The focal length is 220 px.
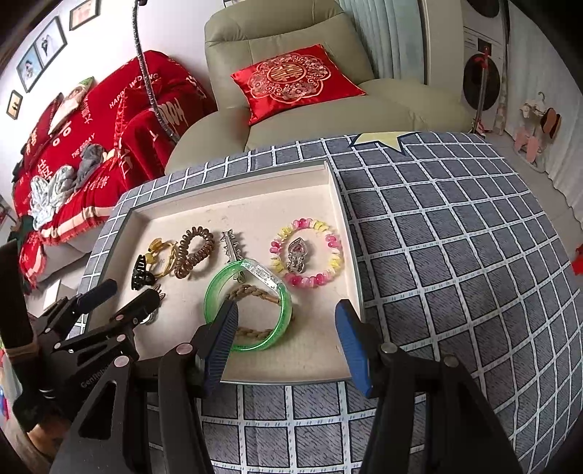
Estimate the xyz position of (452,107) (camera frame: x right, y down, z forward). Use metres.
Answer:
(0.517, -0.441, 0.443)

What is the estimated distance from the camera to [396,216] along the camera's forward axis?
0.209 meters

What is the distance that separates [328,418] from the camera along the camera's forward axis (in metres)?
0.124

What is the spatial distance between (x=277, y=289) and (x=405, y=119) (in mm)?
599

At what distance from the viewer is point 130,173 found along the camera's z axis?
2.198 ft

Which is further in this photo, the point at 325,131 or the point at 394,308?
the point at 325,131

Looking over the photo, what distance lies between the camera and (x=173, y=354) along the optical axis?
0.070m

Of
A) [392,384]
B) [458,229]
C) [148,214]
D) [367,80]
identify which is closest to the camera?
[392,384]

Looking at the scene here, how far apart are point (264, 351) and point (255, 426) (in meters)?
0.064

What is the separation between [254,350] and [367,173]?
0.761ft

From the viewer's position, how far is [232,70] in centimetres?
75.5

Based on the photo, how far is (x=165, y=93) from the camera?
842 millimetres

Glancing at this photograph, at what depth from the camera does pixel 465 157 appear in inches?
9.37

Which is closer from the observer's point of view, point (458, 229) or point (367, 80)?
point (458, 229)

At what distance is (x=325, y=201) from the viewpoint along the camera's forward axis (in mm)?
237

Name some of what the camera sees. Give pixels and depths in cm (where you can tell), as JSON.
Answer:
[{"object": "white grid", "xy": [456, 255], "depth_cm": 16.8}, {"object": "pink-and-yellow beaded bracelet", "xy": [308, 252]}]

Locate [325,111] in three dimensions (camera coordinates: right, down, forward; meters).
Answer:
(0.117, -0.400, 0.560)

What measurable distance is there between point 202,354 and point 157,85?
1316 millimetres
